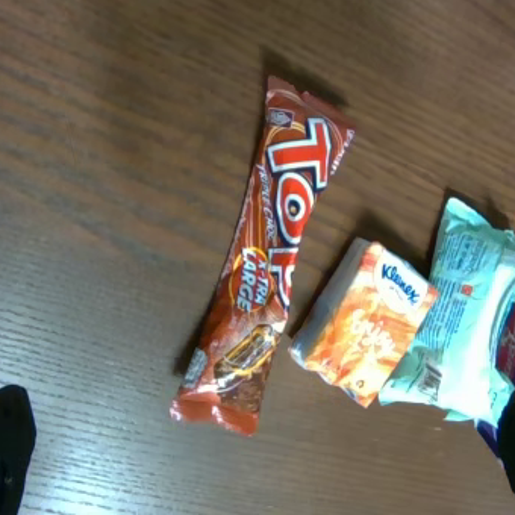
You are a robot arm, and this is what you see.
Is the width of the orange packet seen at (x=374, y=302) above 70 mm? Return a boolean. Answer: False
If I'm looking through this camera, how far away is the red snack packet seen at (x=308, y=134)? In mm, please. Answer: Around 229 mm.
What depth does the camera see the orange packet seen at (x=374, y=302) at? In mm, please. Answer: I'd estimate 246 mm.
